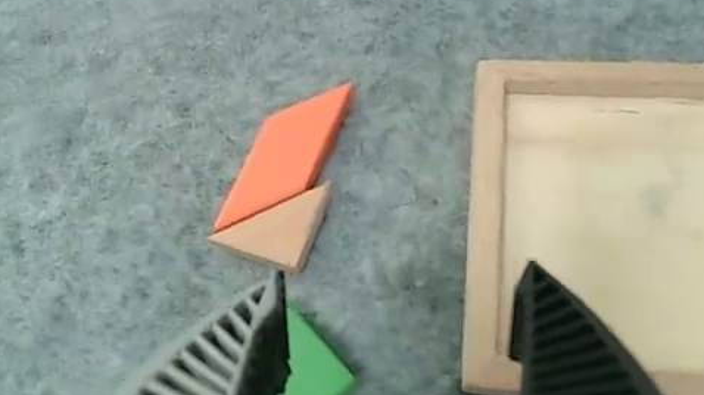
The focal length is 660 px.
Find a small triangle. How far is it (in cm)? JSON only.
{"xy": [277, 233], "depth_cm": 21.9}
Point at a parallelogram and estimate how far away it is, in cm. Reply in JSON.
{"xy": [286, 152], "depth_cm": 23.0}
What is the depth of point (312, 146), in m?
0.229
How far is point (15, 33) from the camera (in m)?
0.282
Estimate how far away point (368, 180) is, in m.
0.228
